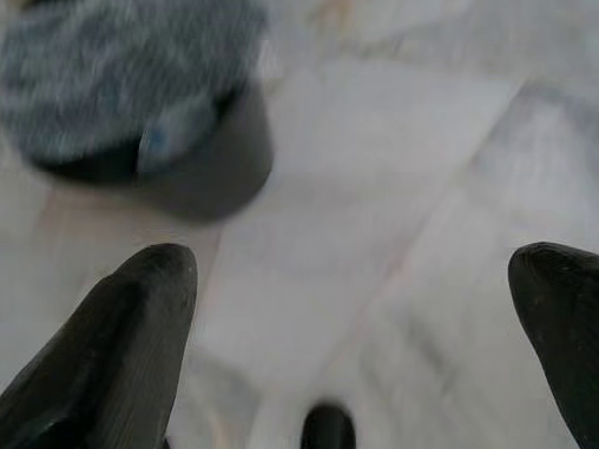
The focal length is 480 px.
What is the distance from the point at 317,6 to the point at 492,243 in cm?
47.5

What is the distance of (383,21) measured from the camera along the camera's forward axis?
77.6cm

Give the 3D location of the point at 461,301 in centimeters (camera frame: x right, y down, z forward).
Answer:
(22.3, 10.6, 67.4)

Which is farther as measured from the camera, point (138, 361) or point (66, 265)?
point (66, 265)

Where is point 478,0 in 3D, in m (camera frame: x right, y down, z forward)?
(0.276, -0.348, 0.752)

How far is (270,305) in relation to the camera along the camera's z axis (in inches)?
27.55

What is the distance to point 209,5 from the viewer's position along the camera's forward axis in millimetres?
477

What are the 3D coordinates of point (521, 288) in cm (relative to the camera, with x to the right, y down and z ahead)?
(4.5, 1.3, 9.9)

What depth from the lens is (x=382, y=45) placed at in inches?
30.17

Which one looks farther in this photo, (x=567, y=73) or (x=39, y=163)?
(x=567, y=73)

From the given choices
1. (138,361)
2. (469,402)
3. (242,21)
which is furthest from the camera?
(469,402)

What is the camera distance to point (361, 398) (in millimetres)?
665

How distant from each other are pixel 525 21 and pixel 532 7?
0.025 meters

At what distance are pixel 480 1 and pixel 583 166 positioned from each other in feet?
0.972

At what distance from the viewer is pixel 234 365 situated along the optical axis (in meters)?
0.691

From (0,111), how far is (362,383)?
0.553 meters

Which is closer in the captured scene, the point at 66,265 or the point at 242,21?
the point at 242,21

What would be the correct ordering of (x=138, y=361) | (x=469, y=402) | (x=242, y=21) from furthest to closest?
(x=469, y=402) → (x=242, y=21) → (x=138, y=361)

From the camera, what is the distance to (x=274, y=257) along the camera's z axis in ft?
2.336

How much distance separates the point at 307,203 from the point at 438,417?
0.347 meters

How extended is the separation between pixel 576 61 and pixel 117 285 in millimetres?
811

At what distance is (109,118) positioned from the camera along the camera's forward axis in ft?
1.579

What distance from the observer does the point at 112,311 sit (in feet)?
0.220
